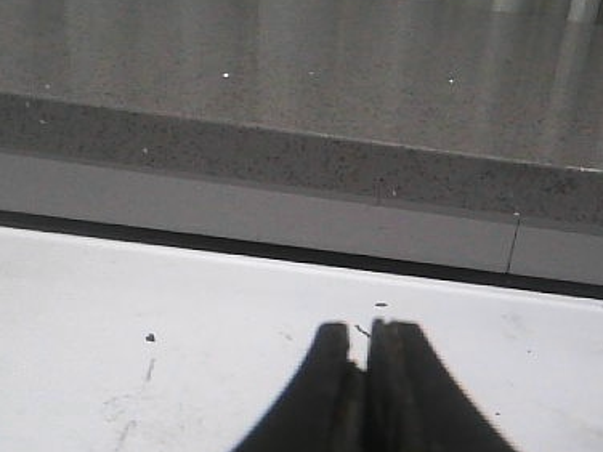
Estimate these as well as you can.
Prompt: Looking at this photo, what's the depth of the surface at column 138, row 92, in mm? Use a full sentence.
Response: The camera sees the surface at column 138, row 92 at a depth of 568 millimeters.

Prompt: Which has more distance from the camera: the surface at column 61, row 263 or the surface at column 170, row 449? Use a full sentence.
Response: Comparing how far the surface at column 170, row 449 and the surface at column 61, row 263 are from the camera, the farther is the surface at column 61, row 263.

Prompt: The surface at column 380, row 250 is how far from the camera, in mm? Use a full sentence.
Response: In camera coordinates, the surface at column 380, row 250 has a depth of 559 millimeters.

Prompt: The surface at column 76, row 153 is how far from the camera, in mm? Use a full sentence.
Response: The surface at column 76, row 153 appears at a camera distance of 548 millimeters.

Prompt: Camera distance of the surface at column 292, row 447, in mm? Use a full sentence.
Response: The surface at column 292, row 447 appears at a camera distance of 85 millimeters.

